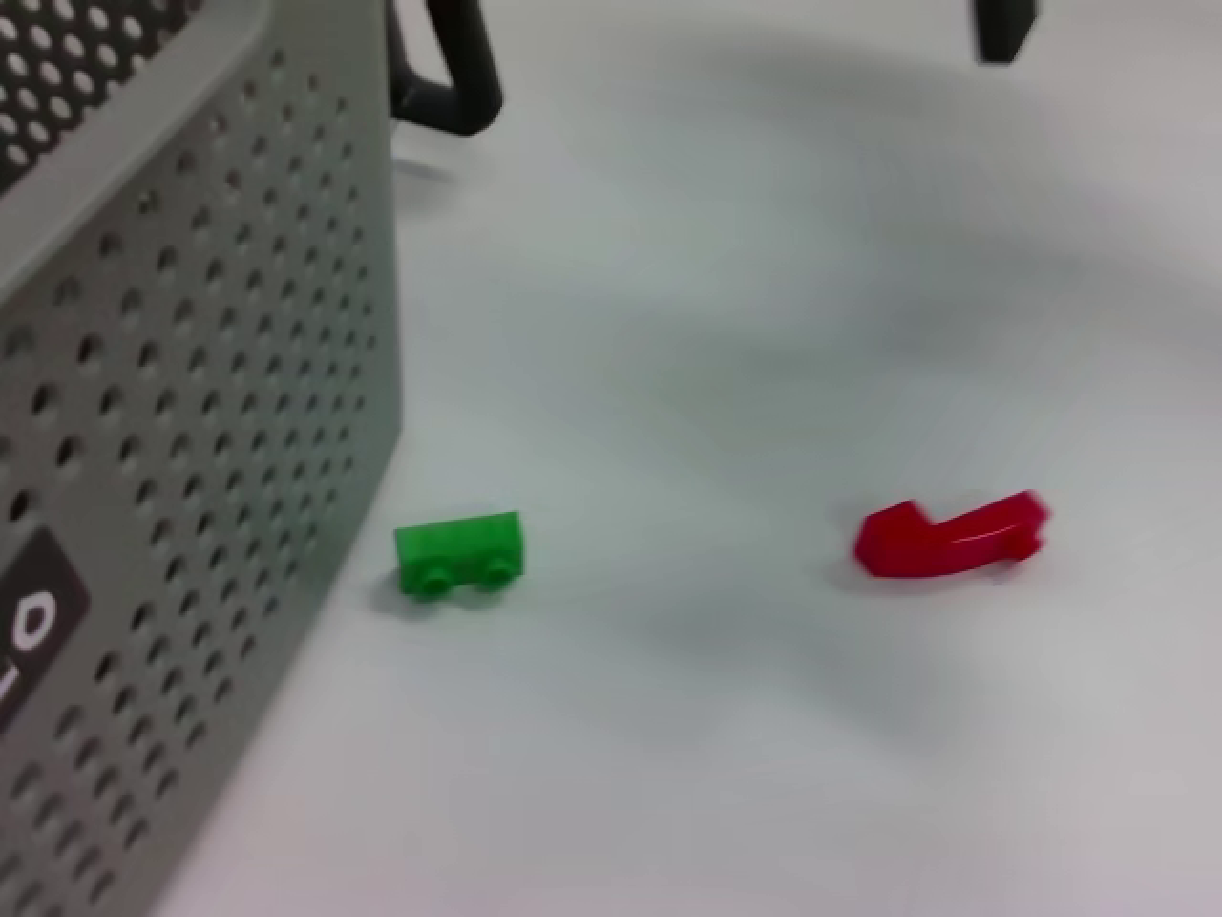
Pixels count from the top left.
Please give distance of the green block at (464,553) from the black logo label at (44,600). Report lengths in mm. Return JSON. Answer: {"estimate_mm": 129}
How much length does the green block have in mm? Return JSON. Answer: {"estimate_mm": 30}
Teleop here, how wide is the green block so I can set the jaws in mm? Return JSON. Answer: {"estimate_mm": 16}
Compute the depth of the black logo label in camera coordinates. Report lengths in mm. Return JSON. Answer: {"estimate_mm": 164}
